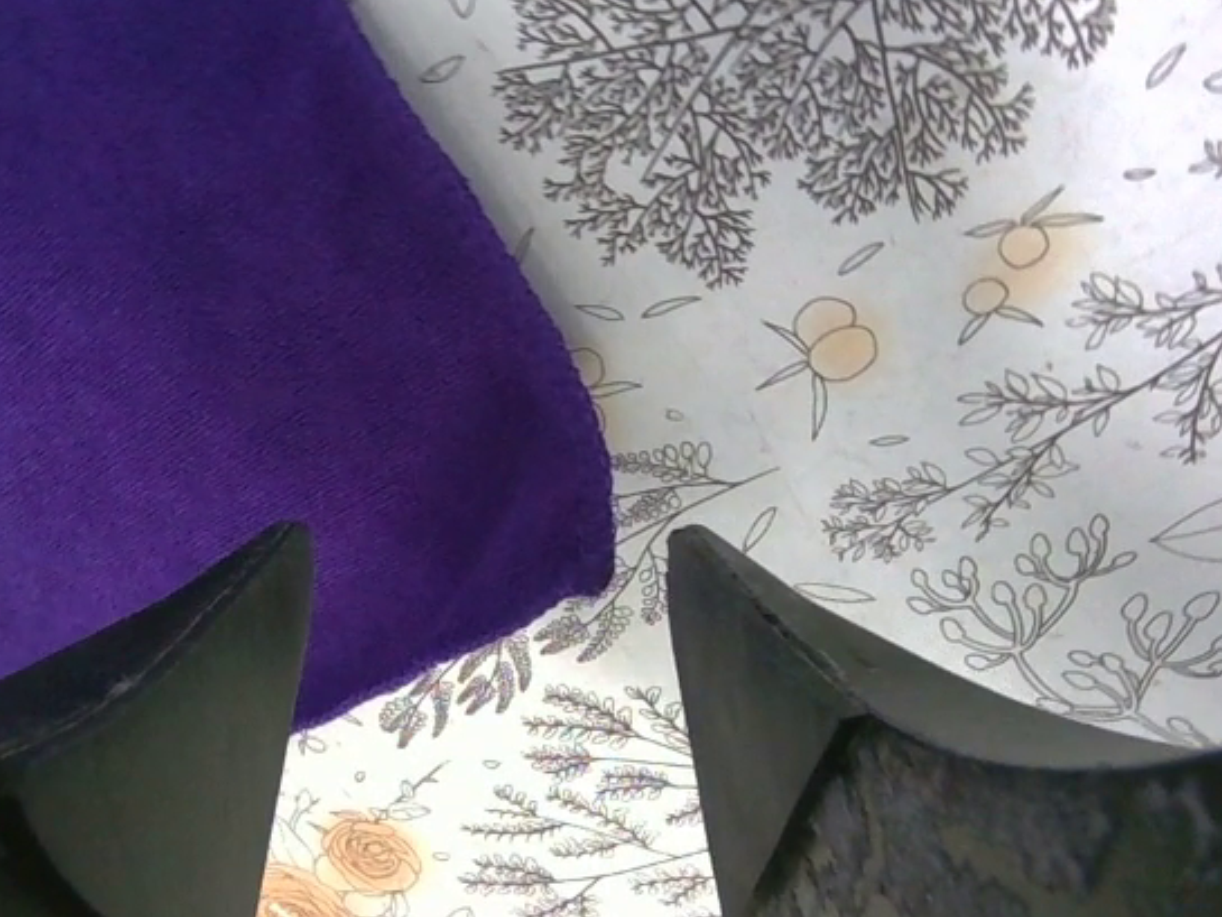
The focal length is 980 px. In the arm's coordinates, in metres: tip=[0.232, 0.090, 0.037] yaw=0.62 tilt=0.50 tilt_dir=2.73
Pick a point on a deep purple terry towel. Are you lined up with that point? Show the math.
Deep purple terry towel: pixel (32, 297)
Where the gripper would land: (540, 444)
Error right in the image ≈ -0.104 m
Error up in the image ≈ 0.019 m
Image right, in the arm's axes = (cos(yaw), sin(yaw)) = (cos(0.62), sin(0.62)) = (0.814, 0.581)
Image up, in the arm's axes = (-sin(yaw), cos(yaw)) = (-0.581, 0.814)
Move = error right × image right + error up × image up = -0.104 × (0.814, 0.581) + 0.019 × (-0.581, 0.814) = (-0.096, -0.045) m
Goal = tip + move = (0.232, 0.090) + (-0.096, -0.045) = (0.136, 0.045) m
Length of the move = √((-0.096)² + (-0.045)²) = 0.106 m
Lined up (within 0.02 m)? 0.106 ≥ 0.02, so no
